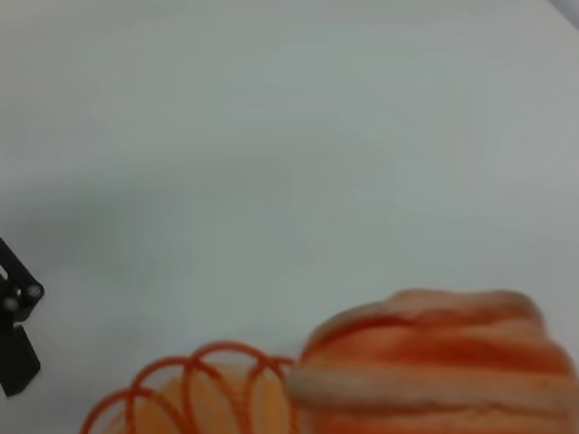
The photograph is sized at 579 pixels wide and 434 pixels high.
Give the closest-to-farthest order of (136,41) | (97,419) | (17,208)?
(97,419)
(17,208)
(136,41)

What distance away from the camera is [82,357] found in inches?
16.07

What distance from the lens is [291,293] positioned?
1.418 ft

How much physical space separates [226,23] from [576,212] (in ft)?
0.873

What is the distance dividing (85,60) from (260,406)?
1.000ft

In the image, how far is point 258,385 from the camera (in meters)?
0.374

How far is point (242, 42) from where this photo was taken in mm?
587

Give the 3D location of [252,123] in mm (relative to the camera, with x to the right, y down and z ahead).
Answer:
(-21, -55, 527)

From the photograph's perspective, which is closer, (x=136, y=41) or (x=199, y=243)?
(x=199, y=243)

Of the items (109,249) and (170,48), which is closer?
(109,249)

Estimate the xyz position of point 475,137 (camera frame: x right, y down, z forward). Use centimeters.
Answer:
(10.2, -4.3, 50.7)

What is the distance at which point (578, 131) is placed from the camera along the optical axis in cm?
50.6

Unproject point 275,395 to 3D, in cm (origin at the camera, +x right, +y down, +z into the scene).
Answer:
(-0.6, 7.4, 37.0)

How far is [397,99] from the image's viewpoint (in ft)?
1.756

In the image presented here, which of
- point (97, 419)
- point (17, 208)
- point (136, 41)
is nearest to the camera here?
point (97, 419)

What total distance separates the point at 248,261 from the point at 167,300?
4.5 centimetres

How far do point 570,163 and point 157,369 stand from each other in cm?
24.6

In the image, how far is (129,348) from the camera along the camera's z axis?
41.2 centimetres

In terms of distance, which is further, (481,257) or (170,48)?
(170,48)

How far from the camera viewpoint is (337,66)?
1.847 ft

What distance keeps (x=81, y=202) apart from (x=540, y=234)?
0.239 meters

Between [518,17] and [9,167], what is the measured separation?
0.328 m

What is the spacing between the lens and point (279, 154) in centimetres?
50.6
